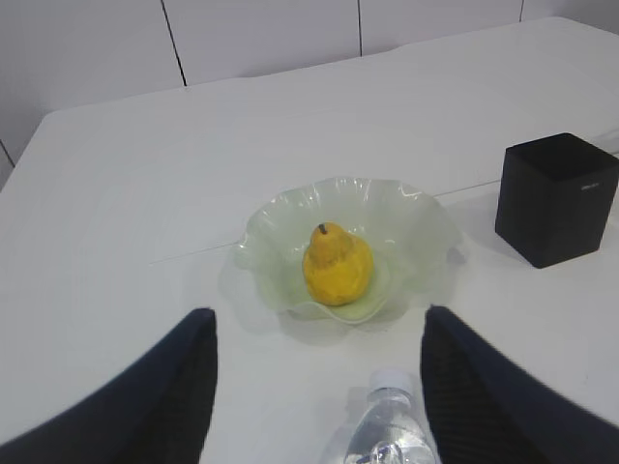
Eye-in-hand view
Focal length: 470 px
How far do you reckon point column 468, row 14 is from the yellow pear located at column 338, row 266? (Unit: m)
0.911
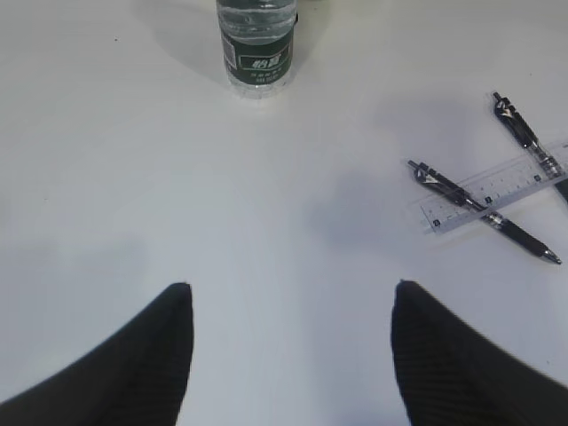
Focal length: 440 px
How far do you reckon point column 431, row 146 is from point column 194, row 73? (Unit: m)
0.228
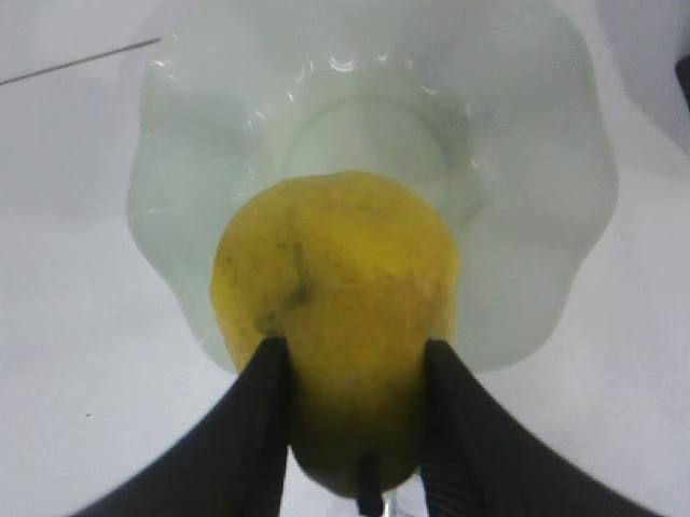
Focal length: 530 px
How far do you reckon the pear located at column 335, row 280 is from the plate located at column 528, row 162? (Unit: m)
0.183
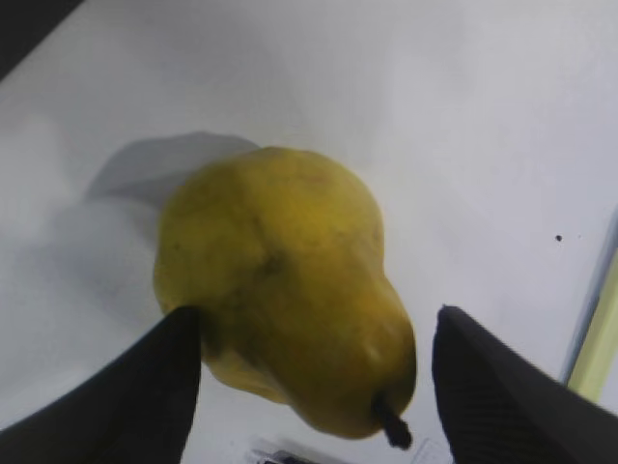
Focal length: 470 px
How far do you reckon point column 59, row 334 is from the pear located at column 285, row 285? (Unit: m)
0.092
